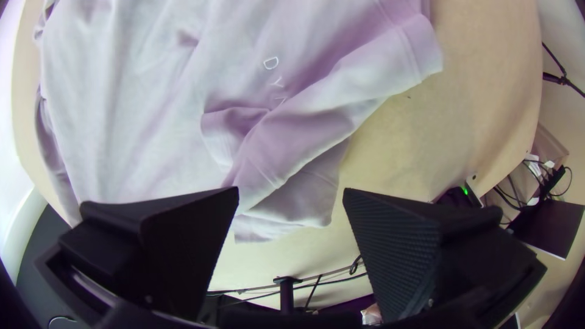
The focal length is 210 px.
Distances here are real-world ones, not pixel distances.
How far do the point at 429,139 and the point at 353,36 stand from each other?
0.134 metres

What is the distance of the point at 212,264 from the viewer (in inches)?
3.18

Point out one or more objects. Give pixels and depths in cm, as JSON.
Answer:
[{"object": "t-shirt", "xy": [140, 122], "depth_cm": 16.0}]

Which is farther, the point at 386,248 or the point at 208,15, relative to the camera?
the point at 208,15

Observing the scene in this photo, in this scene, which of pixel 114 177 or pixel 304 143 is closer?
pixel 304 143

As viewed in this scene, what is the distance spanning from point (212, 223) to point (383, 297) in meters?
0.085

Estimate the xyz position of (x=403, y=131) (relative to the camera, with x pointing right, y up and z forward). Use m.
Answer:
(0.104, 0.007, 0.176)

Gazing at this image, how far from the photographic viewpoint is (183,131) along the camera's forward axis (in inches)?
6.61

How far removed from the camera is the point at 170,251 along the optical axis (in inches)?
2.09

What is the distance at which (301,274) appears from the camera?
35.9 centimetres

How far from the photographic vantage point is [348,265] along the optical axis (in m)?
0.344

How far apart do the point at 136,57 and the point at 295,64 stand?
0.131 meters

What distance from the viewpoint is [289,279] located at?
0.368 m

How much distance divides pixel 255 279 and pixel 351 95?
1.414ft

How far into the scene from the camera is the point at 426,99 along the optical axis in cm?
15.8

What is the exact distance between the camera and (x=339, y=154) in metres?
0.163

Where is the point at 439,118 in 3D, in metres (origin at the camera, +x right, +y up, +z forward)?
(0.145, 0.020, 0.168)

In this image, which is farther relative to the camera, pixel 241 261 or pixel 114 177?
pixel 241 261
